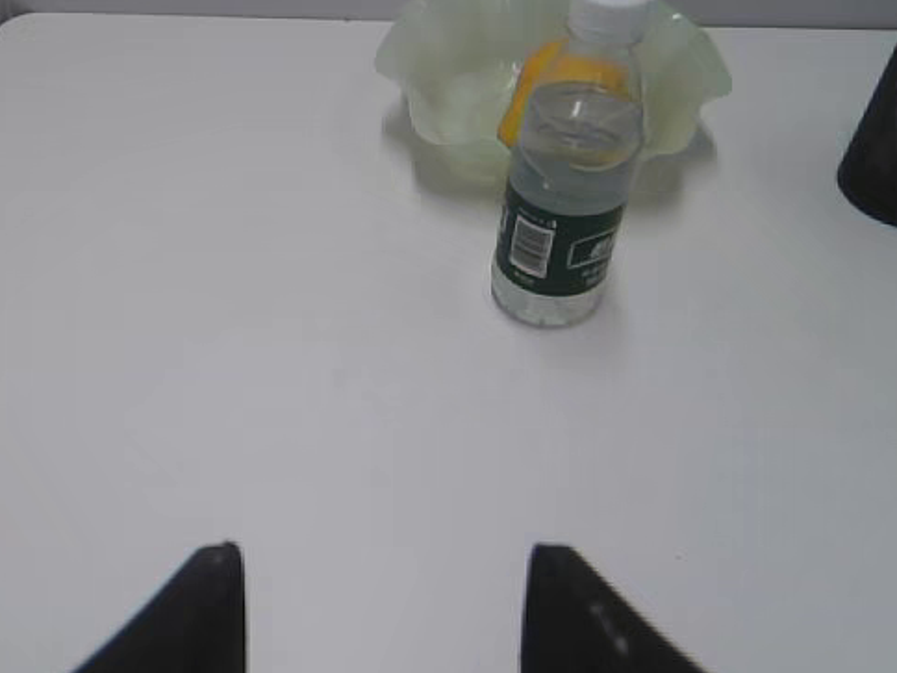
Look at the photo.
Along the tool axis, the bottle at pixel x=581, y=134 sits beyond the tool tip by 30.9 centimeters.
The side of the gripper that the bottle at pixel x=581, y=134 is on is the right.
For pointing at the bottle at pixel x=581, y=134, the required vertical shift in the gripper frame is up.
